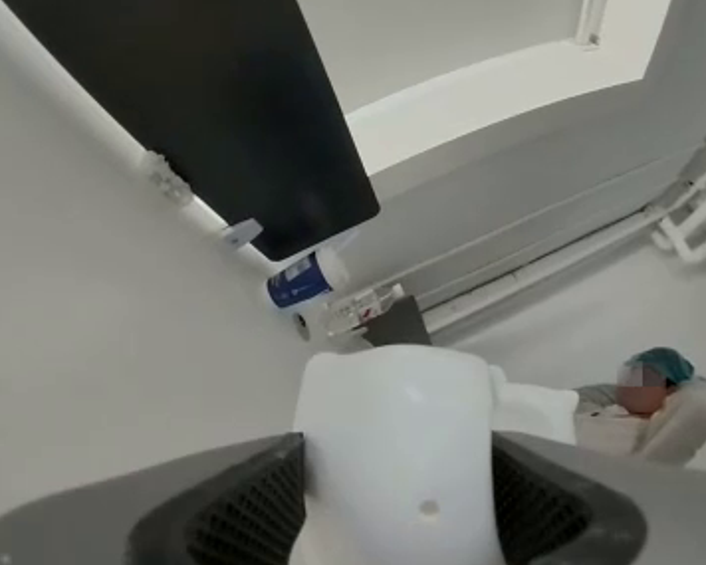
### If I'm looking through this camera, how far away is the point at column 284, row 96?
0.33 m.

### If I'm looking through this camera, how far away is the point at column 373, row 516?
0.07 m.

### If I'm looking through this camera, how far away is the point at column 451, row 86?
0.61 m.

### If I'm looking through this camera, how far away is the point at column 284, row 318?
0.58 m.

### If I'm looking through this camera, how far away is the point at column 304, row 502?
0.08 m.

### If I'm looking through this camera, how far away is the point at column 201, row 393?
0.30 m.

